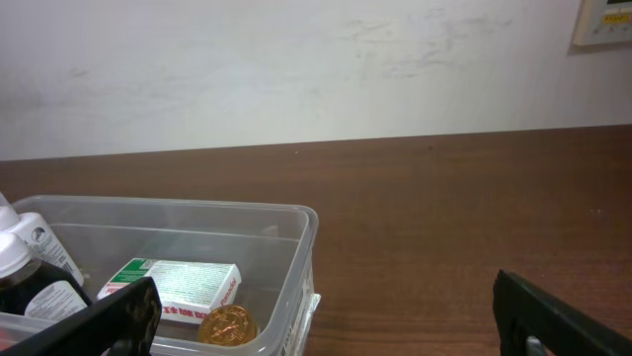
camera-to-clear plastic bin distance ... 11 in.
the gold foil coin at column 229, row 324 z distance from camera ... 9 in.
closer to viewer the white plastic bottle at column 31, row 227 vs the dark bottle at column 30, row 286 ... The dark bottle.
